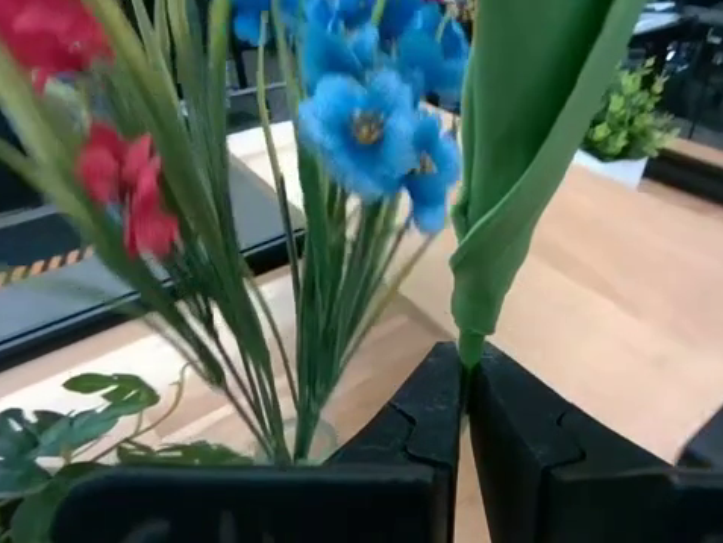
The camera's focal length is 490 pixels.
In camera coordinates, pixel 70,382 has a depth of 32 centimeters.
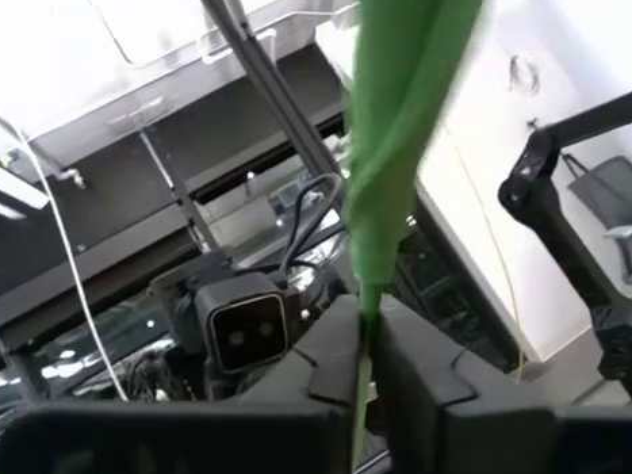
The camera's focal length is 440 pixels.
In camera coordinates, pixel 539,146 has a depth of 67 centimeters.
